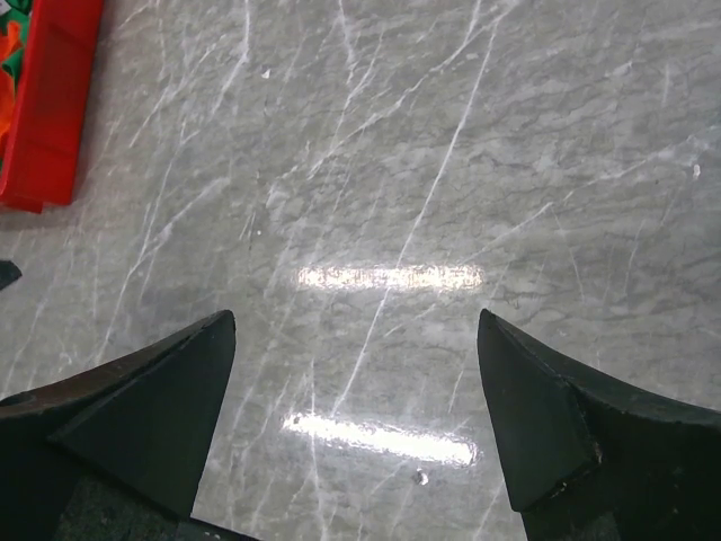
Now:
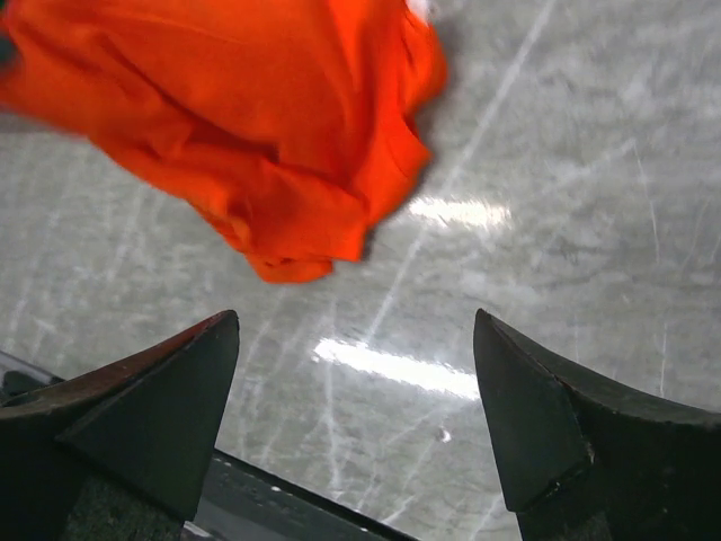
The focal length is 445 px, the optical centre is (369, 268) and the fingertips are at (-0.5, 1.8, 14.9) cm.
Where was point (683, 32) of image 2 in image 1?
[574, 118]
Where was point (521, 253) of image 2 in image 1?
[471, 302]
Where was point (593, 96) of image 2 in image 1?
[513, 170]
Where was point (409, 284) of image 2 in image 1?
[379, 339]
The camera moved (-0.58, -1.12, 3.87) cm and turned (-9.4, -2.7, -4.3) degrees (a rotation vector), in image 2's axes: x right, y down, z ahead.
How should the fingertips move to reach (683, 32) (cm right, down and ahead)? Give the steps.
Same point in image 1: (574, 118)
Lens distortion: small
Corrected for the turn = (574, 118) rotated by (9.4, 2.7, 4.3) degrees = (631, 45)
Parallax in x = 631 - 683 = -52 px
Pixels from centre = 631 - 369 = 262 px
Depth = (focal length * move right - pixels from centre * move ahead) / parallax = (445 * (-0.58) - 262 * 3.87) / (-52) = (-258.1 - 1013.94) / (-52) = -1272.04 / (-52) = 24.5 cm
Right of the camera ~ 17.6 cm
Down from the camera ~ -13.2 cm
Offset = (right, down, depth) - fingertips = (17.6, -13.2, 24.5) - (-0.5, 1.8, 14.9) = (18.1, -15.0, 9.6) cm
Between the fingers? no
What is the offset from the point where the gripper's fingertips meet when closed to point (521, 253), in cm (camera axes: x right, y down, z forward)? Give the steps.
Same point in image 1: (471, 302)
Lens distortion: small
Corrected for the turn = (471, 302) rotated by (9.4, 2.7, 4.3) degrees = (493, 237)
Parallax in x = 493 - 521 = -28 px
Pixels from centre = 493 - 369 = 124 px
Depth = (focal length * move right - pixels from centre * move ahead) / parallax = (445 * (-0.58) - 124 * 3.87) / (-28) = (-258.1 - 479.88) / (-28) = -737.98 / (-28) = 26.4 cm
Right of the camera = (x - centre x) * depth / focal length = (521 - 369) * 26.4 / 445 = 9.0 cm
Down from the camera = (y - centre y) * depth / focal length = (253 - 268) * 26.4 / 445 = -0.9 cm
Offset = (right, down, depth) - fingertips = (9.0, -0.9, 26.4) - (-0.5, 1.8, 14.9) = (9.5, -2.7, 11.5) cm
Between the fingers? no
